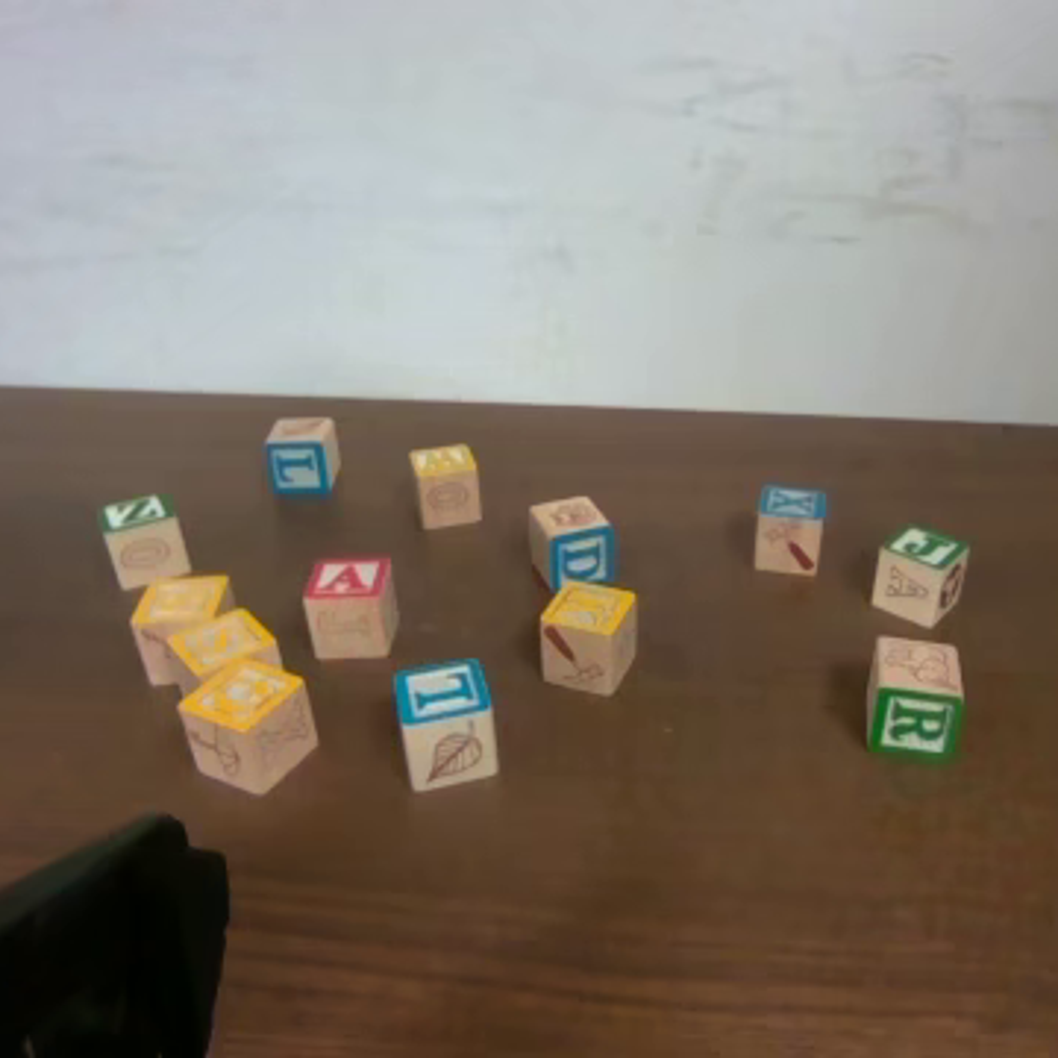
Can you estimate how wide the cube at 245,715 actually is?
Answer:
I'd say 47 mm.
